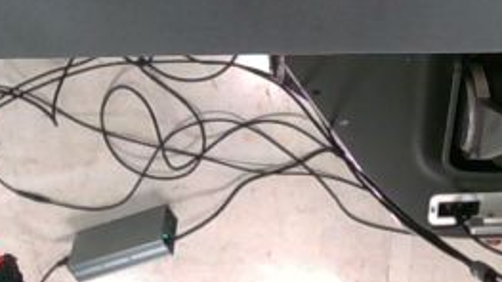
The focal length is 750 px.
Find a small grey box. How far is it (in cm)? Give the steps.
Position in the image: (140, 237)
Opposite edges: (69, 259), (176, 226)
Apparent span = √((176 - 69)² + (259 - 226)²) = 112 px
Actual span ≈ 22.1 cm
Distance = focal length × actual span / apparent span = 750 × 22.1 / 112 = 148.0 cm
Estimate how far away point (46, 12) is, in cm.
23.8
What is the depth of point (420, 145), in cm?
98.8
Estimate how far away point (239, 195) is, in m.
1.453
